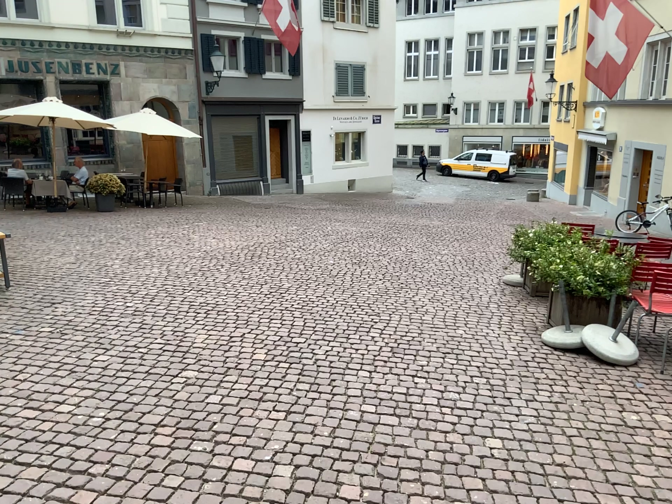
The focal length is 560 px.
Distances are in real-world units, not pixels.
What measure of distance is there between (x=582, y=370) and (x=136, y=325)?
3.64 m

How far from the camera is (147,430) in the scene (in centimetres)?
299

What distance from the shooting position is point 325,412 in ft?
10.9

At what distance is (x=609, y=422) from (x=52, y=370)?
3597 mm

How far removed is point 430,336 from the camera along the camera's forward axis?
16.0 ft

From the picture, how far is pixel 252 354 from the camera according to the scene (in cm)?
421

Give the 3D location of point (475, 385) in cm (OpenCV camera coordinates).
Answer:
(100, 93, 385)

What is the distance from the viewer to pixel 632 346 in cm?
462

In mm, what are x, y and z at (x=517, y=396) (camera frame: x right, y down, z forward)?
(1246, 961, 3705)

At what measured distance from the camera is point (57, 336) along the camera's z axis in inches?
173

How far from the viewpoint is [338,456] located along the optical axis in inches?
111

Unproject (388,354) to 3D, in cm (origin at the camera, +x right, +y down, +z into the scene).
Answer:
(46, 80, 438)

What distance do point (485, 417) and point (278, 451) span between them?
4.35ft

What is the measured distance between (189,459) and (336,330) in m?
2.30

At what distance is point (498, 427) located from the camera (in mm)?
3250

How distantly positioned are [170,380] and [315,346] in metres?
1.23

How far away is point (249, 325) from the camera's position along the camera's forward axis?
490 centimetres
